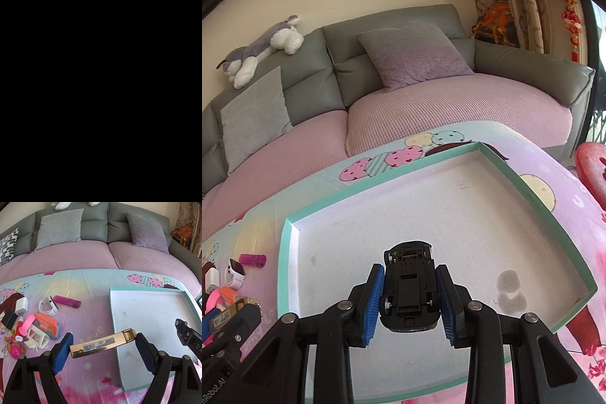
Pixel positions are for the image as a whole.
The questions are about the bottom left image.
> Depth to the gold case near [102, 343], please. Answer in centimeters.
About 10 centimeters.
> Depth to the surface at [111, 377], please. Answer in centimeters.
About 14 centimeters.
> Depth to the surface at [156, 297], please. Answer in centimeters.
About 26 centimeters.
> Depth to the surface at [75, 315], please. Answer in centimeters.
About 22 centimeters.
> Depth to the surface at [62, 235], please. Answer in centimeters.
About 56 centimeters.
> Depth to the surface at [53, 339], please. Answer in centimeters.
About 18 centimeters.
